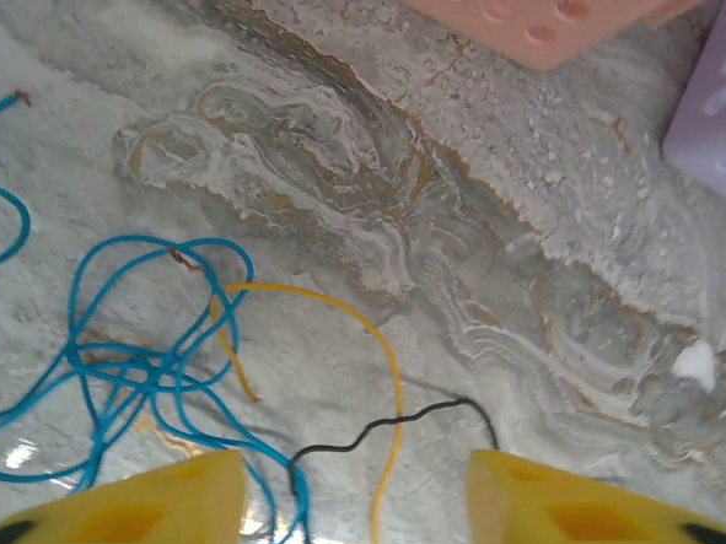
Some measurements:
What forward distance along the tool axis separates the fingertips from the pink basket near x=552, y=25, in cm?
8.8 centimeters
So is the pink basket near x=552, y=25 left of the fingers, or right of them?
Right
